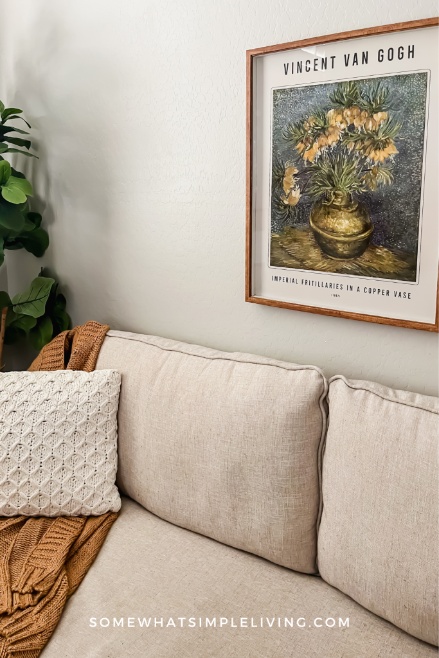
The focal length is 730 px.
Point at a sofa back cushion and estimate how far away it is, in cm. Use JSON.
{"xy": [221, 443], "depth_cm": 171.1}
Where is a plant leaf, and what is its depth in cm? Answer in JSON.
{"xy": [33, 297], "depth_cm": 222.7}
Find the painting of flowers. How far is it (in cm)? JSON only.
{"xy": [349, 176], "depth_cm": 166.7}
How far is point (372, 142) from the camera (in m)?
1.621
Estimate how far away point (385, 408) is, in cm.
156.1
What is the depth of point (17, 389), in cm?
182.9
